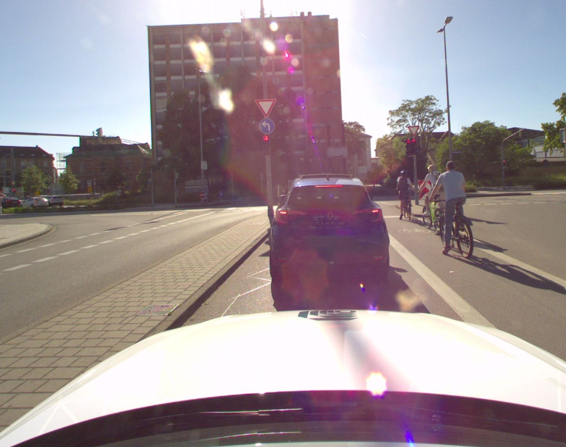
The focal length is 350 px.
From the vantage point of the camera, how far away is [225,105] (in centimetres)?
4983

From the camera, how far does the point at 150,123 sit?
80.9 meters

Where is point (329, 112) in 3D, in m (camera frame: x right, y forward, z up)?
(10.46, 76.65, 24.59)

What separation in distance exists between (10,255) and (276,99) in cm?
938

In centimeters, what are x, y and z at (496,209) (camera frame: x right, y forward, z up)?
(883, 1378, 52)

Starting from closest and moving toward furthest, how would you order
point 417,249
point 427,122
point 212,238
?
1. point 417,249
2. point 212,238
3. point 427,122

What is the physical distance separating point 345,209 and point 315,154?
74953mm

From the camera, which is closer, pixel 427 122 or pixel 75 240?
pixel 75 240

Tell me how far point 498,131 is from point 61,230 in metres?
42.0

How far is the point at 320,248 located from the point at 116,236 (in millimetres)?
9043

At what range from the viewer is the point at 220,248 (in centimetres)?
759

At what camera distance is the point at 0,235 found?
14691 mm

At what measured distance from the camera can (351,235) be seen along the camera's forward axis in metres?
4.94

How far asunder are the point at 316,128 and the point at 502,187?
4623cm

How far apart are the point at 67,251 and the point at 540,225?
12.7 metres

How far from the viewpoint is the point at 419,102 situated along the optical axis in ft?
203

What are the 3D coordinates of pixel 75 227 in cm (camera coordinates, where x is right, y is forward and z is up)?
(-894, 1673, -8)

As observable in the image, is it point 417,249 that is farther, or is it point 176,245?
point 176,245

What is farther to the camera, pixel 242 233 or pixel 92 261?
pixel 242 233

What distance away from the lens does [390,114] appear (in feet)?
219

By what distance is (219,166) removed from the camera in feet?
171

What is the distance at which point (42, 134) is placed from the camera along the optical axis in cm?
2405

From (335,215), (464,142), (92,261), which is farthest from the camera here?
(464,142)
